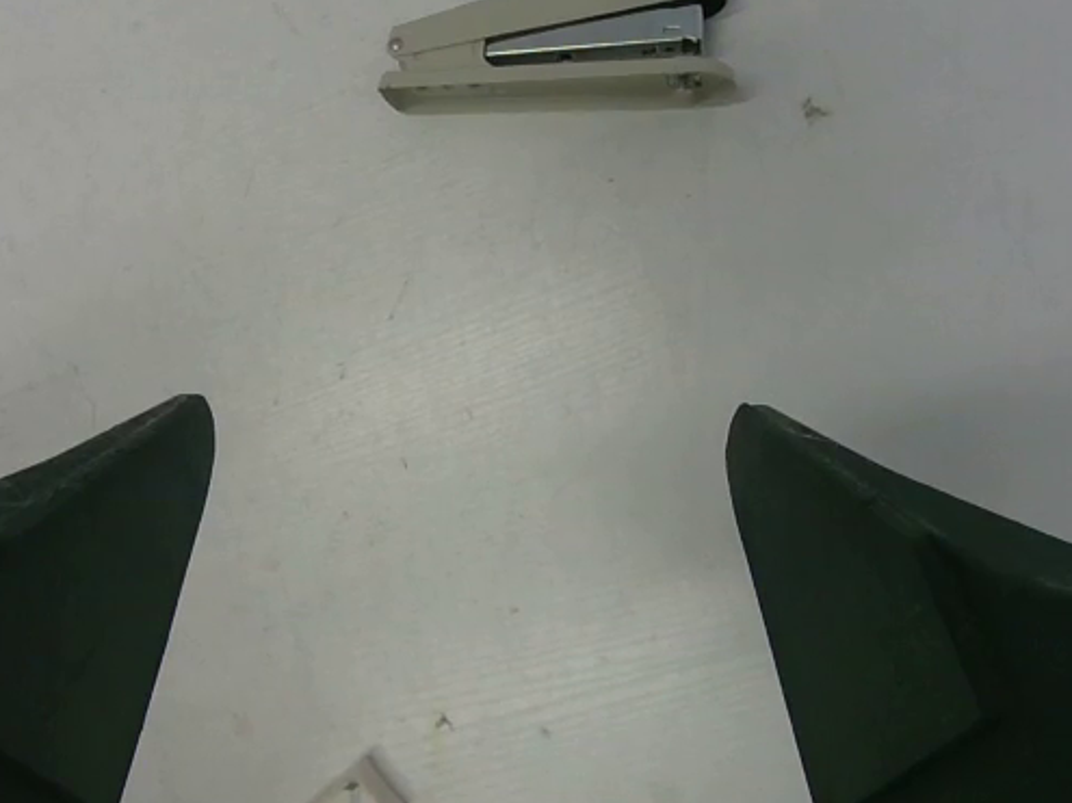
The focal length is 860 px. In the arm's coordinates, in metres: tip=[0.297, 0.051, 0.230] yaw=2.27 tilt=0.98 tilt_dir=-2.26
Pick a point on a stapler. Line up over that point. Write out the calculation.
Stapler: at (607, 37)
Going straight down, the gripper lands at: (611, 397)
Offset right in the image ≈ 0.002 m
Offset up in the image ≈ 0.152 m
Image right, in the arm's axes = (cos(yaw), sin(yaw)) = (cos(2.27), sin(2.27)) = (-0.644, 0.765)
Image up, in the arm's axes = (-sin(yaw), cos(yaw)) = (-0.765, -0.644)
Move = offset right × image right + offset up × image up = 0.002 × (-0.644, 0.765) + 0.152 × (-0.765, -0.644) = (-0.118, -0.096) m
Target = tip + move = (0.297, 0.051) + (-0.118, -0.096) = (0.179, -0.045) m
Distance to move = √((-0.118)² + (-0.096)²) = 0.152 m
Lined up before the move (within 0.02 m)? 0.152 ≥ 0.02, so no
